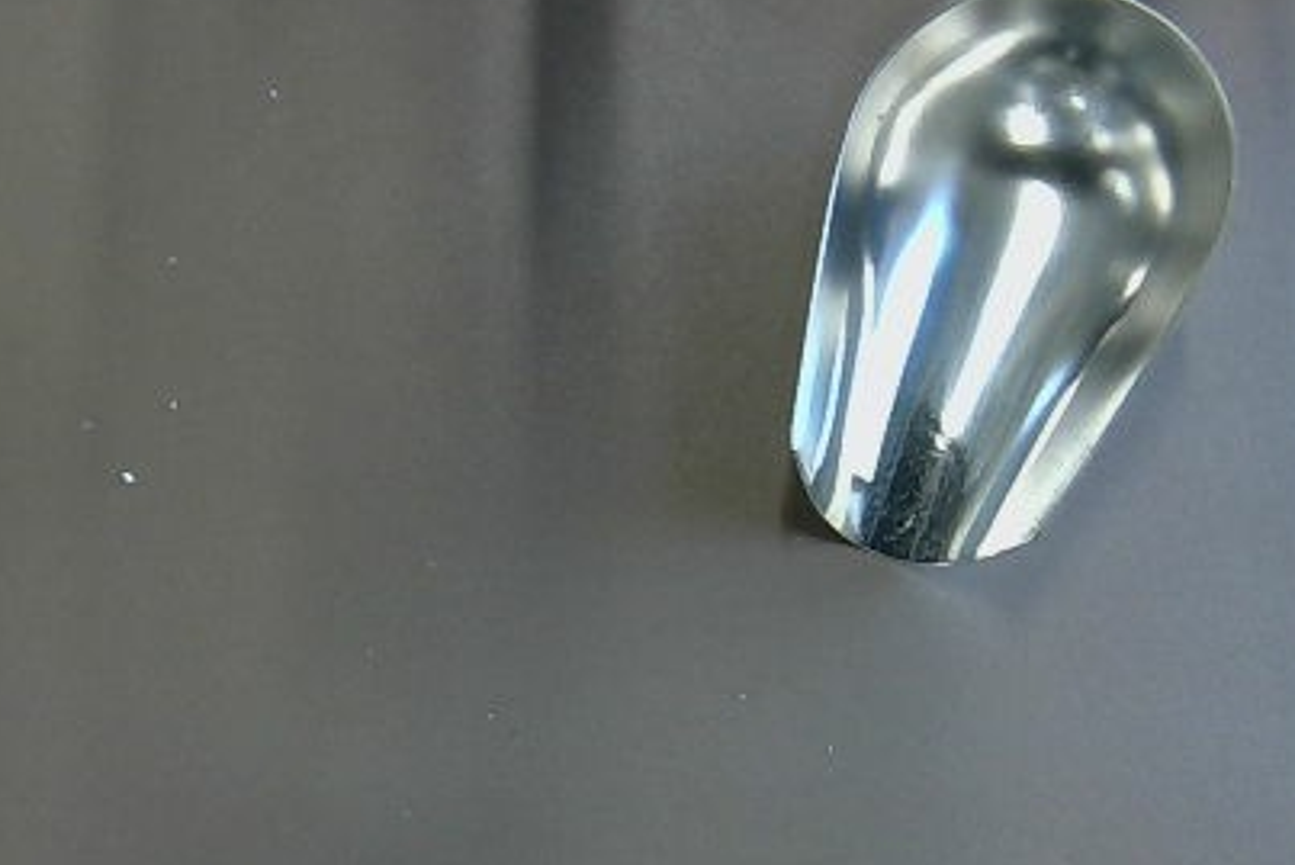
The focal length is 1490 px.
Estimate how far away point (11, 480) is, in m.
0.408
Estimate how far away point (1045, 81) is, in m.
0.384
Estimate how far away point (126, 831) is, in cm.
38.9
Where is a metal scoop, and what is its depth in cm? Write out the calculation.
Location: (1039, 143)
Edge pixels: (862, 94), (1196, 273)
Size in pixels = sqrt((1196 - 862)**2 + (273 - 94)**2) = 379 px
True size ~ 9.6 cm
Depth = focal length * true size / size in pixels = 1490 * 9.6 / 379 = 37.7 cm
